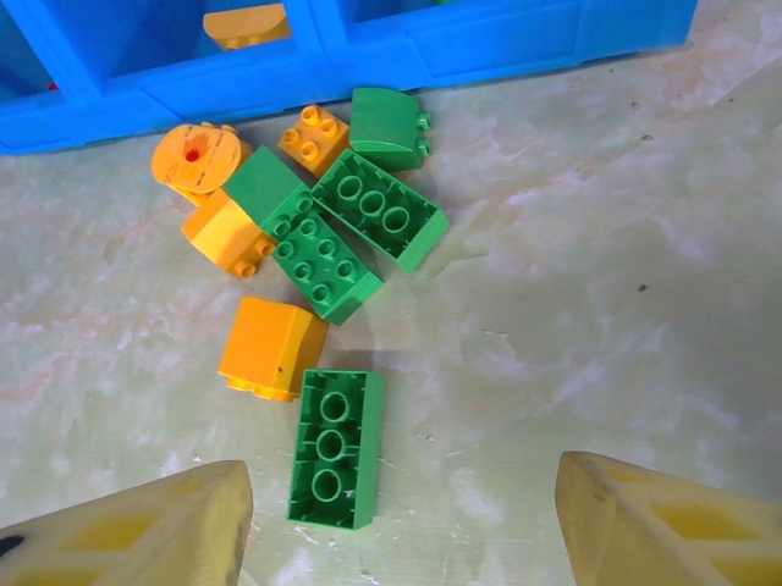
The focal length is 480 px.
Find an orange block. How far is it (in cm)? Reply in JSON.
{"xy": [271, 348], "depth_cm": 21.1}
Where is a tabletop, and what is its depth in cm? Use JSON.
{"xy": [611, 305], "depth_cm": 20.0}
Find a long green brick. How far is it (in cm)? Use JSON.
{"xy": [335, 447], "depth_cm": 20.7}
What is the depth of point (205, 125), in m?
0.271
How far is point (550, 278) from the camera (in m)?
0.212
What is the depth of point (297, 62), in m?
0.226
